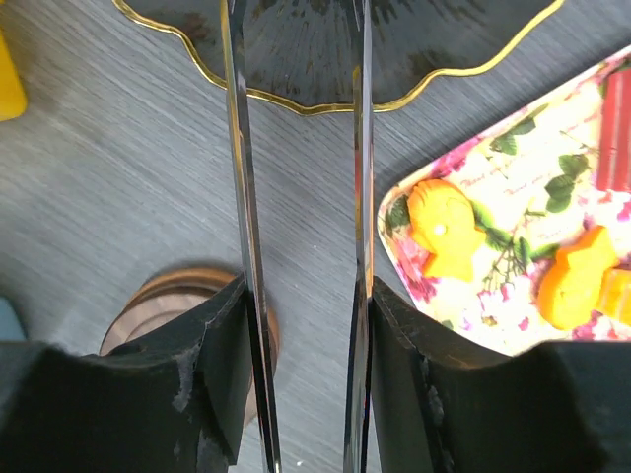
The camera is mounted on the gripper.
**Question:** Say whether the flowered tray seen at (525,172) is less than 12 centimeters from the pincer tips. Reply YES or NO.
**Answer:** NO

